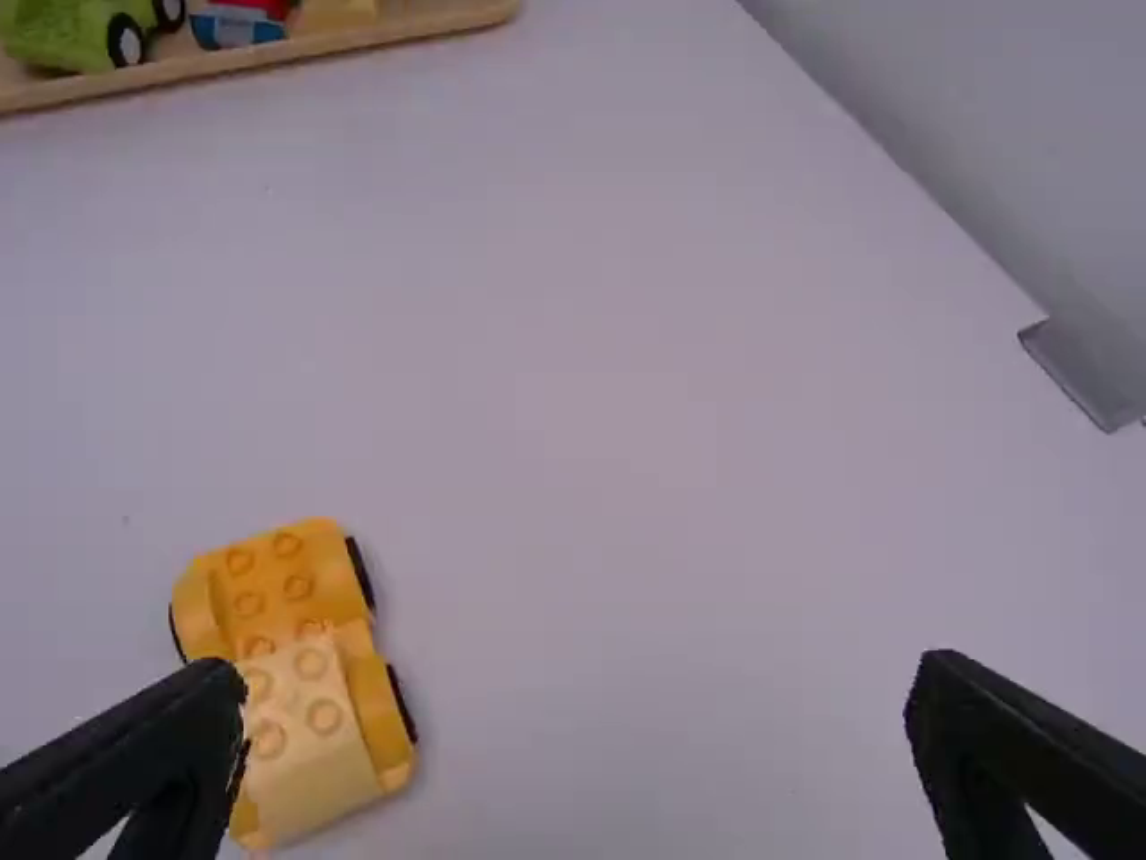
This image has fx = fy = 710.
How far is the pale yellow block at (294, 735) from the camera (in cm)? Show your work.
True size ≈ 5.0 cm
Edges: (269, 654), (323, 825)
Size in the image = √((323 − 269)² + (825 − 654)²) = 179 px
Depth = focal length × true size ÷ size in the image = 710 × 5.0 ÷ 179 = 19.8 cm
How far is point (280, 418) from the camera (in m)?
0.29
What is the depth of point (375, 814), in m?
0.22
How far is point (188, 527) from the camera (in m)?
0.26
